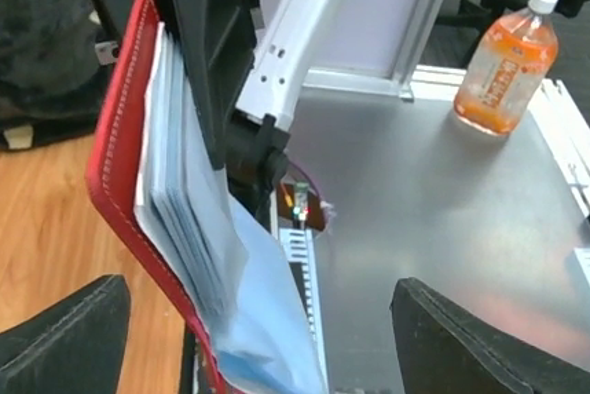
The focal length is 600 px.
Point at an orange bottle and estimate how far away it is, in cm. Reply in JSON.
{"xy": [513, 57], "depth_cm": 77.5}
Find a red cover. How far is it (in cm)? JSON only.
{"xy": [113, 166], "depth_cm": 14.8}
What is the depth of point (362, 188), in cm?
76.3
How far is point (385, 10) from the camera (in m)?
0.85
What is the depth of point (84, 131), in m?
0.75
